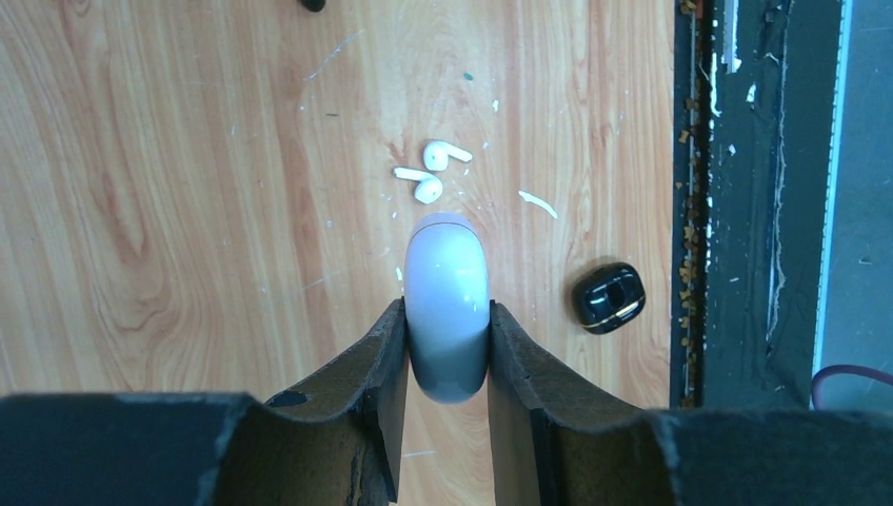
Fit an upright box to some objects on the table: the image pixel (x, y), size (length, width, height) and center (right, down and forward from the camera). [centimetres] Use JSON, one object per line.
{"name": "black plastic object", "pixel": [612, 295], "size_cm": [5.1, 4.1, 2.3], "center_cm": [11.2, 3.0, 32.5]}

